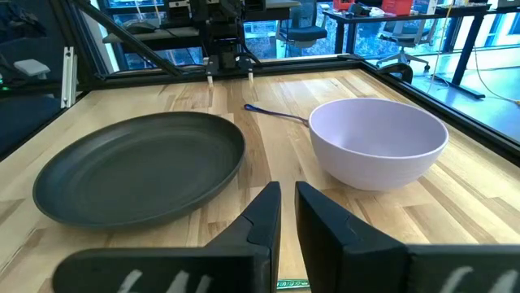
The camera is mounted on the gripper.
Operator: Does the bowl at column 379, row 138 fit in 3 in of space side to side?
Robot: Nope
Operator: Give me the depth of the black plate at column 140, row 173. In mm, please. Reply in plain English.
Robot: The estimated depth of the black plate at column 140, row 173 from the camera is 349 mm.
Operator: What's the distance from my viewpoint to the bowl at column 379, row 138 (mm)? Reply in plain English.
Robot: The depth of the bowl at column 379, row 138 is 360 mm.
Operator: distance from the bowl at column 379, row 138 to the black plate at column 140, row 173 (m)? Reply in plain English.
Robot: In the real scene, the bowl at column 379, row 138 and the black plate at column 140, row 173 are separated by 0.327 m, point to point.
